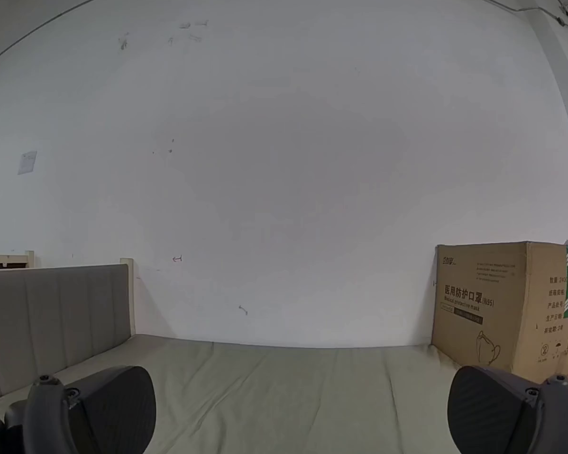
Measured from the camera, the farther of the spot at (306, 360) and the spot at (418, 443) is the spot at (306, 360).
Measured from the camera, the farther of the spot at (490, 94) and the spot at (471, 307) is the spot at (490, 94).
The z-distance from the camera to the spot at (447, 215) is 1198 millimeters.
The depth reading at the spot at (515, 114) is 1232 millimeters.
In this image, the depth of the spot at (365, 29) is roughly 1326 millimeters.
